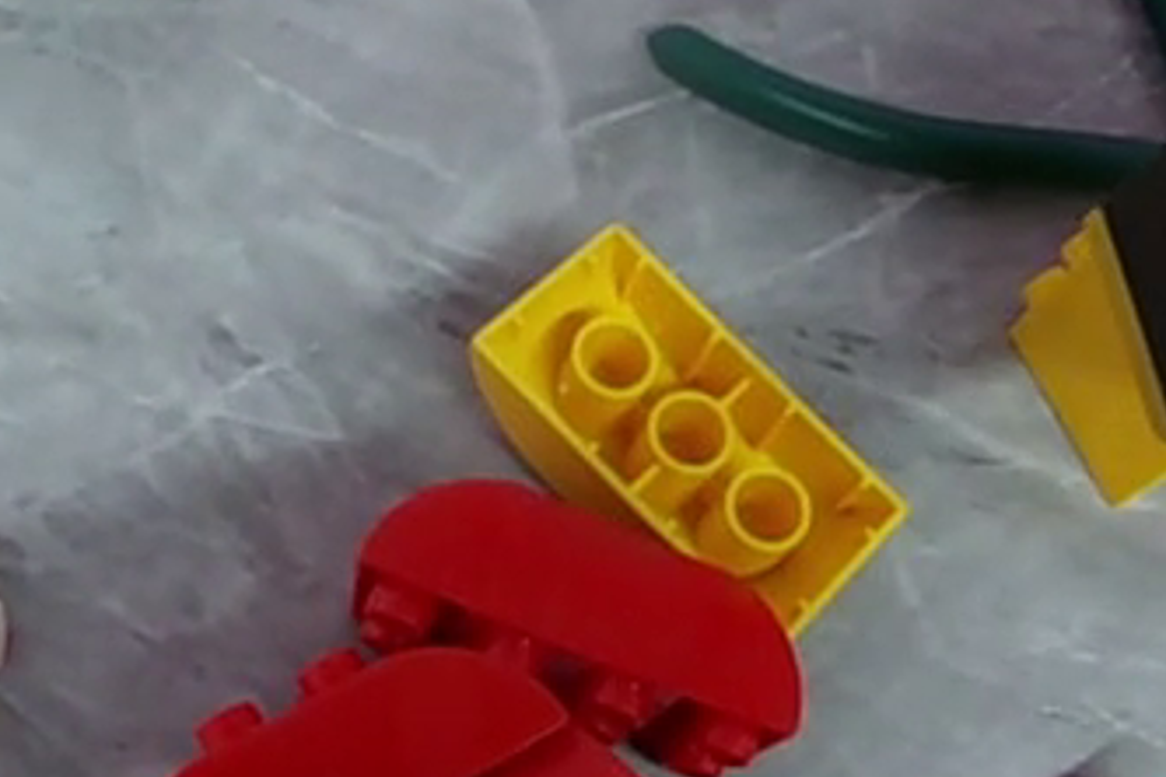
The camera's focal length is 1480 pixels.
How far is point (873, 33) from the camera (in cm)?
29.6
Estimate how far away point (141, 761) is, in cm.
18.9
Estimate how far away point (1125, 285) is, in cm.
20.1
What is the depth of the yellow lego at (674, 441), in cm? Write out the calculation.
Actual span ≈ 6.5 cm
Opposite edges: (527, 297), (832, 596)
Span in pixels = √((832 - 527)² + (596 - 297)²) = 427 px
Distance from the camera = focal length × actual span / span in pixels = 1480 × 6.5 / 427 = 22.5 cm
